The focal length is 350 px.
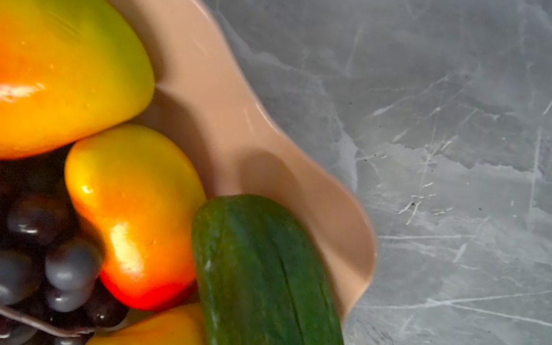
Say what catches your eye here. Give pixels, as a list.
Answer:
- plate (259, 137)

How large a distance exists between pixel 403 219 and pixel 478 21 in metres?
0.099

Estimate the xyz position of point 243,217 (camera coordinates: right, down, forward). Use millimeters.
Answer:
(-12, 15, 120)

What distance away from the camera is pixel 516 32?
184mm

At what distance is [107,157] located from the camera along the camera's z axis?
0.378 ft

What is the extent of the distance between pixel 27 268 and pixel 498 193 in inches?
8.56

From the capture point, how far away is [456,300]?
201 mm

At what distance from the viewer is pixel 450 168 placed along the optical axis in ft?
0.627

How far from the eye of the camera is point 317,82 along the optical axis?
18.3 cm

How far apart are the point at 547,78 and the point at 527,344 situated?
140 mm

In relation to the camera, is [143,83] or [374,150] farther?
[374,150]

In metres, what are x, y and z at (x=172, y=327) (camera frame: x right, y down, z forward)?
(-0.039, 0.054, 0.125)

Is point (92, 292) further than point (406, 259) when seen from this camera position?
No

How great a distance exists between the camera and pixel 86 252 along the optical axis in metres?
0.111

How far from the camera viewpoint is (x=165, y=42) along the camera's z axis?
0.413ft

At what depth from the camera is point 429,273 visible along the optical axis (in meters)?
0.198

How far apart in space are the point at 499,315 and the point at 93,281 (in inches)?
8.47

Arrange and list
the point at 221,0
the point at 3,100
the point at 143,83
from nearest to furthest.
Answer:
the point at 3,100 → the point at 143,83 → the point at 221,0
